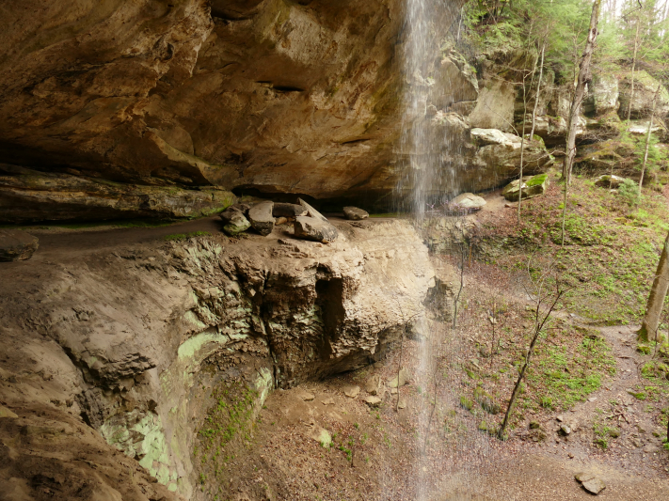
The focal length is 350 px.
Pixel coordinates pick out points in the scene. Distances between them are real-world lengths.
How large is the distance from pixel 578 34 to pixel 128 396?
839 inches

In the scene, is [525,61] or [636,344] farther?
[525,61]

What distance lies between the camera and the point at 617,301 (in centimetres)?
1238

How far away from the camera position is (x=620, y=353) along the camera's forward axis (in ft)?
35.0

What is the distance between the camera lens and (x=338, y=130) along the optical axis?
10783 millimetres

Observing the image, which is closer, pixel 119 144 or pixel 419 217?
pixel 119 144

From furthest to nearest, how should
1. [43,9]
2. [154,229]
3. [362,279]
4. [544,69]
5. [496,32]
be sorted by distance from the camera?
[544,69]
[496,32]
[362,279]
[154,229]
[43,9]

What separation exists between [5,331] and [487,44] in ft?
62.3

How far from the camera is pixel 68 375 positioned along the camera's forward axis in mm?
3880

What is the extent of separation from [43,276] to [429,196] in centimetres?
1513

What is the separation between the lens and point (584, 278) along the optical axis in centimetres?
1320

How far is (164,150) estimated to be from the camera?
822cm

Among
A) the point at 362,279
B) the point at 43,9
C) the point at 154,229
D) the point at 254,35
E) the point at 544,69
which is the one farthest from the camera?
the point at 544,69

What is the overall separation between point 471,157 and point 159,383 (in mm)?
16001

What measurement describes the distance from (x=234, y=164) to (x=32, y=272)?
618cm

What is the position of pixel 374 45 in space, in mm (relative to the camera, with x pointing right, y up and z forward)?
(993, 5115, 8824)

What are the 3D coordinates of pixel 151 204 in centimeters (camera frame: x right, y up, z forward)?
(-462, 116, 862)

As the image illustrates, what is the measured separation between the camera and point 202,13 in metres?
5.69

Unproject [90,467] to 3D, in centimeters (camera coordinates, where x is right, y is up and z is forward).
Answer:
(-160, -142, 222)

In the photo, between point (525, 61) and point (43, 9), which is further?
point (525, 61)

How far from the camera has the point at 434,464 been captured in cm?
826

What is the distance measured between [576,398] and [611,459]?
1.62 metres

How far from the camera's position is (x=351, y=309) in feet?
30.6
